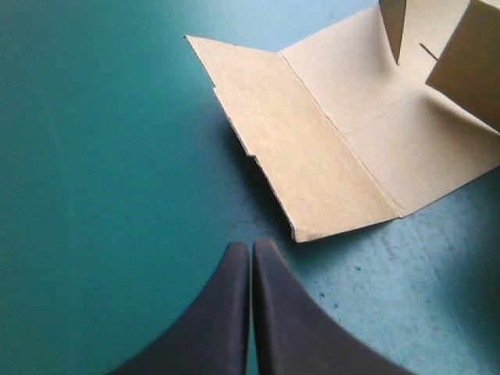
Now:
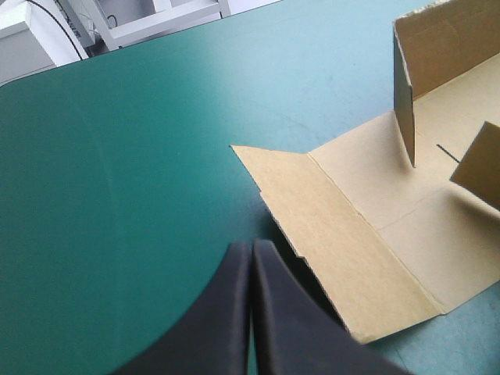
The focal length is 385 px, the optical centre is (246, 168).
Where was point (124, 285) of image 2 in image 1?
[82, 288]
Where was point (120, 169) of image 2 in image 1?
[74, 135]
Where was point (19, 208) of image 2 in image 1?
out of view
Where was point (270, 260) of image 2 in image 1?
on the gripper
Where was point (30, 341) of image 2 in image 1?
out of view
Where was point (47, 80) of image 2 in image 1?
out of view
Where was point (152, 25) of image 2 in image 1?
out of view
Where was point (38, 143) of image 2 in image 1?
out of view
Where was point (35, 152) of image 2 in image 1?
out of view
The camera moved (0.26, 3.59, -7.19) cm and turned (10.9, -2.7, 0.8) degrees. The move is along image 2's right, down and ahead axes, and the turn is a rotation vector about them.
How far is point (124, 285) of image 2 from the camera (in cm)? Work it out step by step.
Match in image 1: (82, 288)
Lens distortion: small
Without the rotation = (82, 288) rotated by (-10.9, 2.7, -0.8) degrees = (93, 374)
Parallax in y = 374 − 285 = 89 px
Pixels from centre = 374 − 168 = 206 px
Depth = (focal length × move down − pixels from centre × move ahead) / parallax = (385 × 3.59 − 206 × (-7.19)) / 89 = (1382.15 − (-1481.14)) / 89 = 2863.29 / 89 = 32.2 cm
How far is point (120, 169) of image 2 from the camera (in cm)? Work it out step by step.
Match in image 1: (74, 135)
Lens distortion: small
Without the rotation = (74, 135) rotated by (-10.9, 2.7, -0.8) degrees = (95, 211)
Parallax in y = 211 − 169 = 42 px
Pixels from centre = 211 − 168 = 43 px
Depth = (focal length × move down − pixels from centre × move ahead) / parallax = (385 × 3.59 − 43 × (-7.19)) / 42 = (1382.15 − (-309.17)) / 42 = 1691.32 / 42 = 40.3 cm
